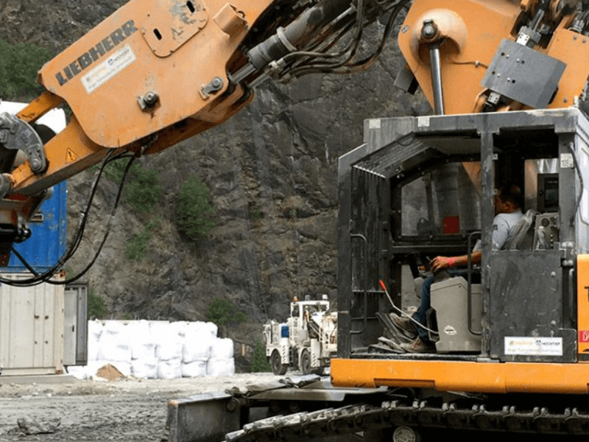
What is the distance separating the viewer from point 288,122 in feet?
138

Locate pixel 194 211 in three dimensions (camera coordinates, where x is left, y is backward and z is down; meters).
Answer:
(3.58, -39.48, -0.33)

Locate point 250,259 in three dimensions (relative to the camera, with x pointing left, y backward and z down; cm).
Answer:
(161, -4065, 142)

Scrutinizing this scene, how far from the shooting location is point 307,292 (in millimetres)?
41003

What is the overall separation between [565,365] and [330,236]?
3573 centimetres

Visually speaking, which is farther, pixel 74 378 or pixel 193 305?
pixel 193 305

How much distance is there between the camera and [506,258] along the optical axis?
20.8 feet

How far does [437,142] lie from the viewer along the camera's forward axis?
6942 millimetres

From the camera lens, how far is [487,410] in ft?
21.1

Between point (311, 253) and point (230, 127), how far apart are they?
5.61 metres

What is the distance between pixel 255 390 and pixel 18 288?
14.0 meters

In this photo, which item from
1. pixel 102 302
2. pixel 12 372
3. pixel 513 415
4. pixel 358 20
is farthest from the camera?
pixel 102 302

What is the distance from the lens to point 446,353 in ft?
21.9

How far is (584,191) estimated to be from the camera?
6.57m

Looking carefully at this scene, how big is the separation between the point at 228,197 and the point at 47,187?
1286 inches

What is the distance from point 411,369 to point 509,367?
1.89ft

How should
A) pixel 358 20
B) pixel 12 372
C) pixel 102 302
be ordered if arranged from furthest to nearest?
pixel 102 302 > pixel 12 372 > pixel 358 20

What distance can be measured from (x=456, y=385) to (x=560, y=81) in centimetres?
225

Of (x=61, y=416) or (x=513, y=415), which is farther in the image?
(x=61, y=416)

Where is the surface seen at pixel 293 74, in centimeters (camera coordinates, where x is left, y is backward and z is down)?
(1, -802, -106)

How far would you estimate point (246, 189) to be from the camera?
41.6 meters

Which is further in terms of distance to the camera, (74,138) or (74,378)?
(74,378)

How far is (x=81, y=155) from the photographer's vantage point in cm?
814
